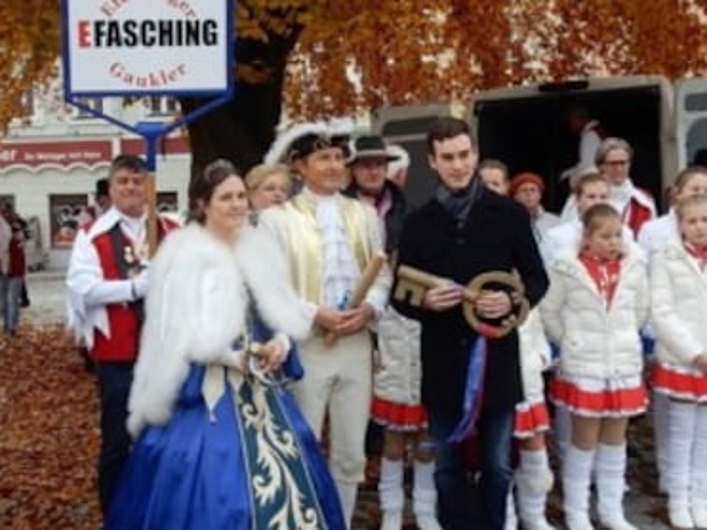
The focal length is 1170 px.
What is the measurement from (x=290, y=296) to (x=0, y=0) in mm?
4788

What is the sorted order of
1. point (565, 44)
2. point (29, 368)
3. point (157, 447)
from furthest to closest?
point (565, 44) → point (29, 368) → point (157, 447)

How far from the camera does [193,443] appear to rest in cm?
436

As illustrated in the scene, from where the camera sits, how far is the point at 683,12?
12.7 metres

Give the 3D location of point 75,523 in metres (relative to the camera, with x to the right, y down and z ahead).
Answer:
(-1.54, 1.43, 6.43)

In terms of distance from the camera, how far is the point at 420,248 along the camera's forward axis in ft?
17.1

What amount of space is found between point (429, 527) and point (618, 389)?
1164 mm

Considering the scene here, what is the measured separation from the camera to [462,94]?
20027mm

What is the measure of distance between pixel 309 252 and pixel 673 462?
2291 mm

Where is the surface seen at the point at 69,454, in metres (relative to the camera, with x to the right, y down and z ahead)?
(-2.09, 1.40, 8.52)

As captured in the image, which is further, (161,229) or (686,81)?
(686,81)

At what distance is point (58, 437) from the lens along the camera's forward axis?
9.26 metres

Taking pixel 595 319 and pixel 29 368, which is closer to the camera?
pixel 595 319

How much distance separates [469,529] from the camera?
5.18 meters

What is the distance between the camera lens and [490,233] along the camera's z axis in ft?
16.7

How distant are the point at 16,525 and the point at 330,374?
2.37 meters

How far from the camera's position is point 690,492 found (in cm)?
624

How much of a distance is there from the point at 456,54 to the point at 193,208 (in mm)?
14528

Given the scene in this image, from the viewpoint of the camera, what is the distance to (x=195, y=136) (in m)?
10.3

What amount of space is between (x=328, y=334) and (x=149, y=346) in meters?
0.98

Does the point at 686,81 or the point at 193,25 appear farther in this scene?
the point at 686,81

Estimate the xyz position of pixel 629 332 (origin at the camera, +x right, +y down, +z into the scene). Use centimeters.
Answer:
(136, 33, 595)

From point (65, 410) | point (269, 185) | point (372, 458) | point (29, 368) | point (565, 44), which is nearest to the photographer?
point (269, 185)
